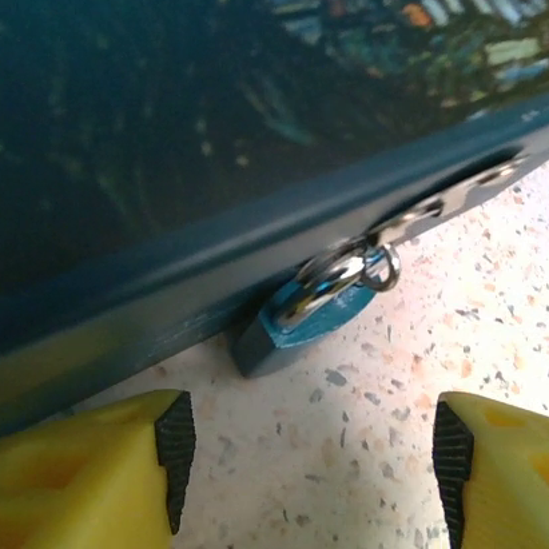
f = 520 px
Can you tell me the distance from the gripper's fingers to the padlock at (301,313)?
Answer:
The distance from the fingertips to the padlock at (301,313) is 2.5 cm.
